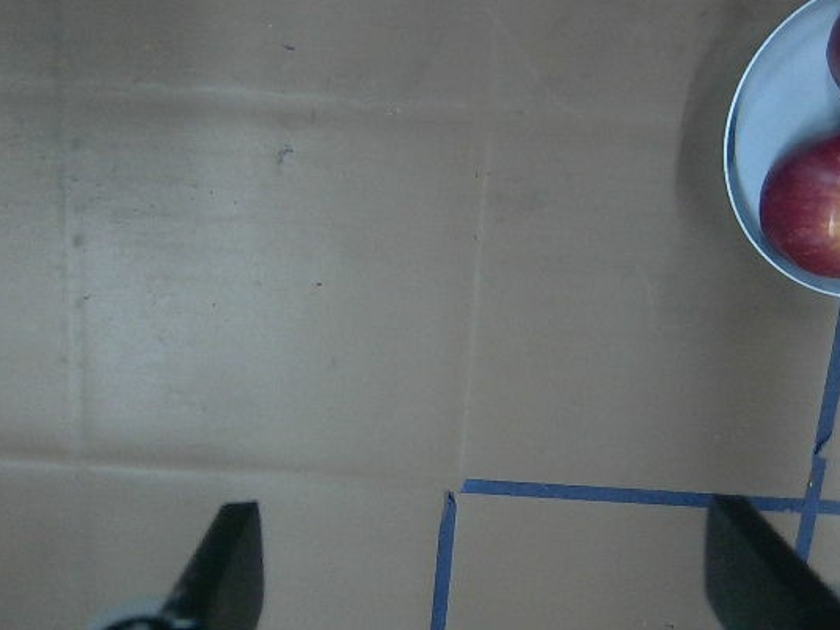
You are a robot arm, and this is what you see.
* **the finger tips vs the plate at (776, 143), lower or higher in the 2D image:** lower
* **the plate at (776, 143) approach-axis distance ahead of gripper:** 0.283 m
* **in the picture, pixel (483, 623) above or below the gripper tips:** below
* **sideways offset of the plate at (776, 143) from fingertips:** right by 0.192 m
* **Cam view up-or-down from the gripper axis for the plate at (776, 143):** up
